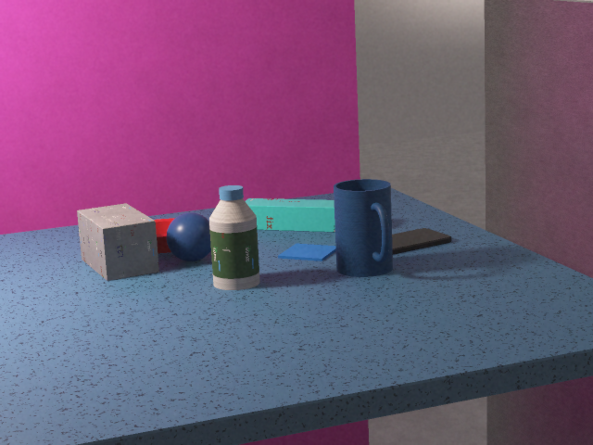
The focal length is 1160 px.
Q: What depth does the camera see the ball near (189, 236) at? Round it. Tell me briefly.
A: Estimated at 1.5 m.
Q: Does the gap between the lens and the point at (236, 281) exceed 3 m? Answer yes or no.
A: No
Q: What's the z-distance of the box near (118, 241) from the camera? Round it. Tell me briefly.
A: 1.5 m from the camera.
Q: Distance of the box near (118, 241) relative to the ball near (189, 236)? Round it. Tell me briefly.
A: That's roughly 0.1 m.
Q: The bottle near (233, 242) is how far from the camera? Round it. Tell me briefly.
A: About 1.4 m.
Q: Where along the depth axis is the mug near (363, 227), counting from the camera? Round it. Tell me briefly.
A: Somewhere near 1.5 m.
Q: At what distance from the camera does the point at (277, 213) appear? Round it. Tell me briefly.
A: It's about 1.7 m away.
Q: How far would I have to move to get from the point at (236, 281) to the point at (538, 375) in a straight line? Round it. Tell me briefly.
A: They're about 0.4 m apart.
